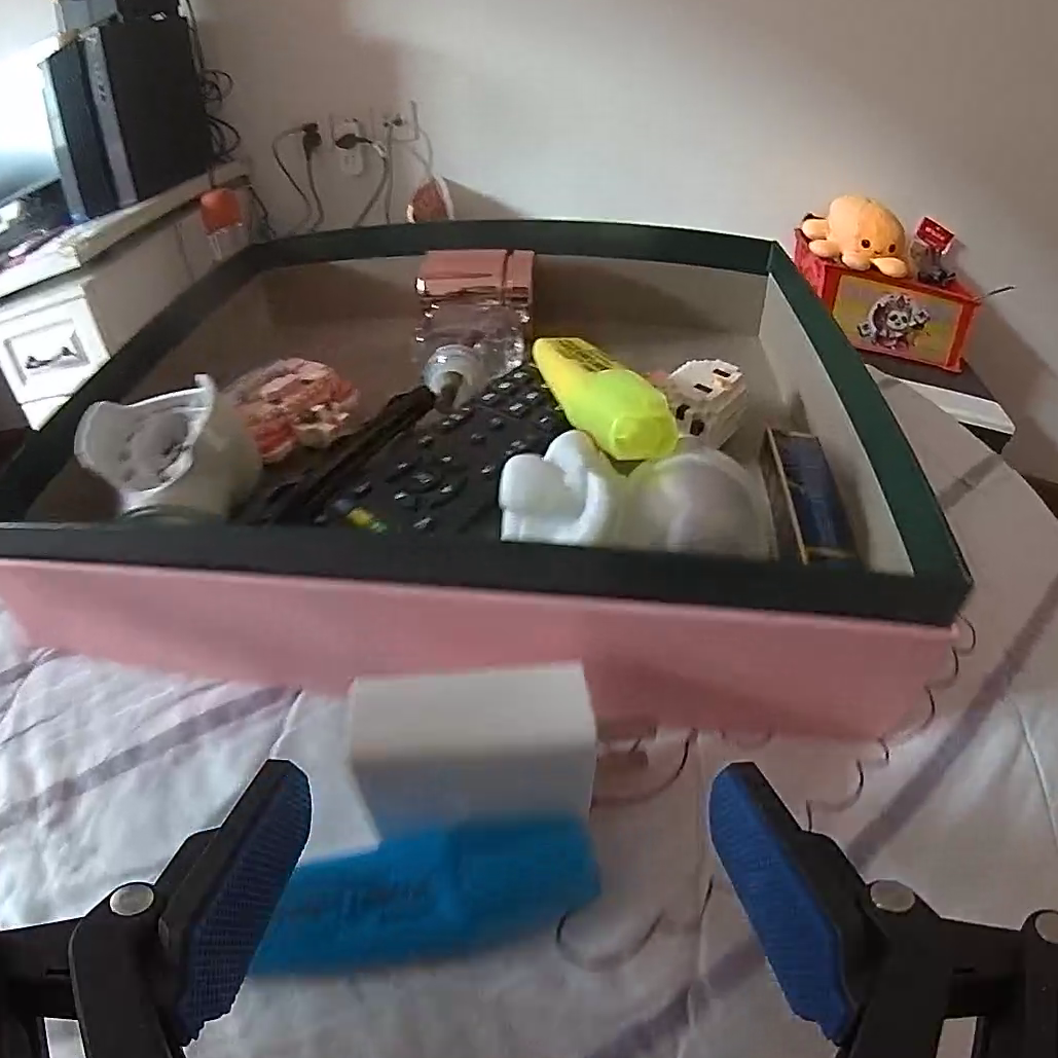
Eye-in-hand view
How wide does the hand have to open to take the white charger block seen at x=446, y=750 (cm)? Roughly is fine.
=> 3 cm.
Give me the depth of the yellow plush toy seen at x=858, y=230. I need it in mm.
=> 782 mm.
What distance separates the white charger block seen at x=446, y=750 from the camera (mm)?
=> 117 mm.
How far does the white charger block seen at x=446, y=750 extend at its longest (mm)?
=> 47 mm.
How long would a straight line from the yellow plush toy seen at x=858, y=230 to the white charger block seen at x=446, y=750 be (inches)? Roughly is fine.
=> 43 in.
